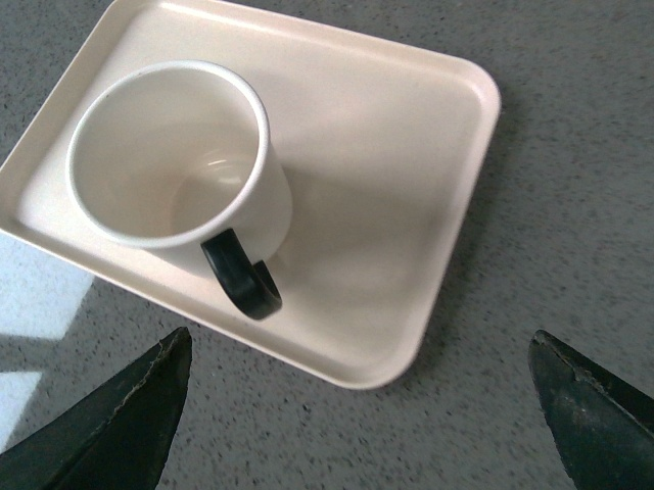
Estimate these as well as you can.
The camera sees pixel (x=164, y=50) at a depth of 316 mm.
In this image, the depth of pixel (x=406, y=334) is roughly 228 mm.
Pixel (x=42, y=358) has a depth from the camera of 247 mm.
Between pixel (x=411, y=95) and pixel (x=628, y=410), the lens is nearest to pixel (x=628, y=410).
